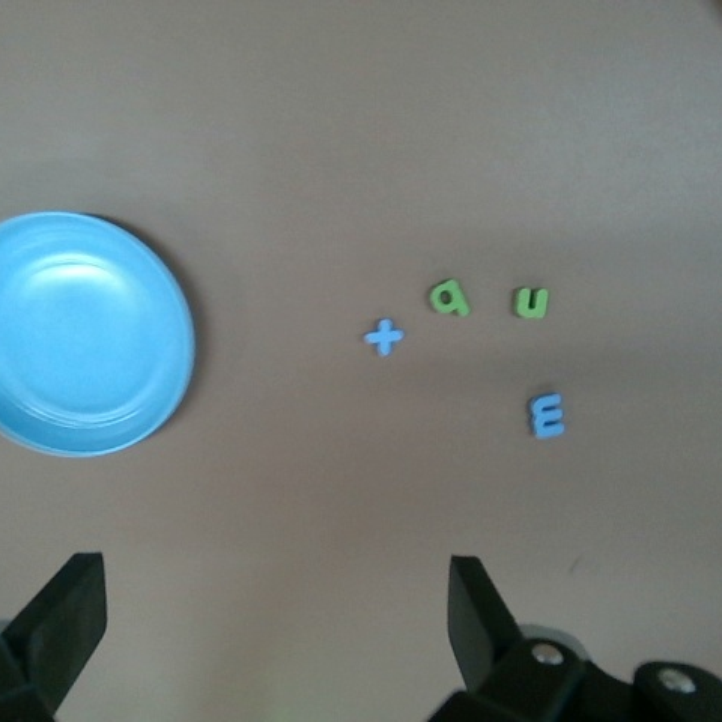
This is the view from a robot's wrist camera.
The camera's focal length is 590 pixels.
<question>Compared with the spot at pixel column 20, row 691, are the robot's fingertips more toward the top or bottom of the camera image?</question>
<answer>The robot's fingertips are closer to the top edge than the spot at pixel column 20, row 691.</answer>
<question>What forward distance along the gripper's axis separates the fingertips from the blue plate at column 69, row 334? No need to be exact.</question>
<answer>Roughly 323 mm.</answer>
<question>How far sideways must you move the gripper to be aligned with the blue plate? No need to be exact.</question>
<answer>I'd say 192 mm to the left.</answer>
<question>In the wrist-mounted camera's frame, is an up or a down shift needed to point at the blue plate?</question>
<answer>Move up in the image.</answer>
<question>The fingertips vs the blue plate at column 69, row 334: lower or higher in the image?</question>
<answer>The fingertips are lower in the image.</answer>
